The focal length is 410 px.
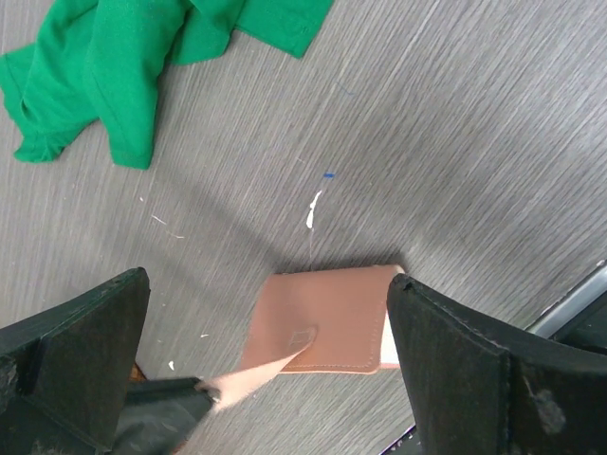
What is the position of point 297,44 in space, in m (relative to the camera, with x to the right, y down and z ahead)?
(-0.004, -0.116, 0.260)

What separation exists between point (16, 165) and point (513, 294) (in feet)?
1.563

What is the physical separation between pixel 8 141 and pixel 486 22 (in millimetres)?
452

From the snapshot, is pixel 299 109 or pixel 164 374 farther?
pixel 164 374

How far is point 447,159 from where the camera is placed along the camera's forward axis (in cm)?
24.9

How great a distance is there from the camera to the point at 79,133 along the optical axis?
14.30 inches

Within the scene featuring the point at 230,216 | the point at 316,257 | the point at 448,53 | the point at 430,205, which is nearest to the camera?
the point at 448,53

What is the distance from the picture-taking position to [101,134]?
1.163 feet

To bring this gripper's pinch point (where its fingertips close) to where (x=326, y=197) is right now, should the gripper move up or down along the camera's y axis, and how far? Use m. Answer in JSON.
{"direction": "up", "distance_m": 0.041}

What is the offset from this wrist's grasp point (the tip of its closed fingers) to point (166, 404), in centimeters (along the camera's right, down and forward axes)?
(-5.3, 6.6, 4.5)

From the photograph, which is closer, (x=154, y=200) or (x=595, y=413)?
(x=595, y=413)

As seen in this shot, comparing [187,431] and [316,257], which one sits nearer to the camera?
[187,431]

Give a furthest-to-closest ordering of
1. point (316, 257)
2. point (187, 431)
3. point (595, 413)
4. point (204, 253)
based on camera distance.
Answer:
1. point (204, 253)
2. point (316, 257)
3. point (187, 431)
4. point (595, 413)

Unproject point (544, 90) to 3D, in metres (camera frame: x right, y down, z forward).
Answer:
(0.125, -0.071, 0.221)

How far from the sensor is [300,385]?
0.343 metres

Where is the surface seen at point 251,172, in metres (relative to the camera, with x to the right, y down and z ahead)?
(-0.039, -0.041, 0.305)

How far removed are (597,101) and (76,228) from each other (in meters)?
0.430

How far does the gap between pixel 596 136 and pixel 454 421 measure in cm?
18.9

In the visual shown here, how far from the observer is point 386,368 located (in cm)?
30.1

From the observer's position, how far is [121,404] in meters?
0.123

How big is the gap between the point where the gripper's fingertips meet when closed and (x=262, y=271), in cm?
17.9

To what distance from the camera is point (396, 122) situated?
0.834 ft

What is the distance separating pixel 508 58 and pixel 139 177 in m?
0.285

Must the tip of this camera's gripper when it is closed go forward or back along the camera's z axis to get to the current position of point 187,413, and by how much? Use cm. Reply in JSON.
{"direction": "forward", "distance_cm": 5.2}

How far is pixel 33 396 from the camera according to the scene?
76 mm

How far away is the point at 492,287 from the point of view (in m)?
0.259

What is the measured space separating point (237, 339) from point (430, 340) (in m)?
0.270
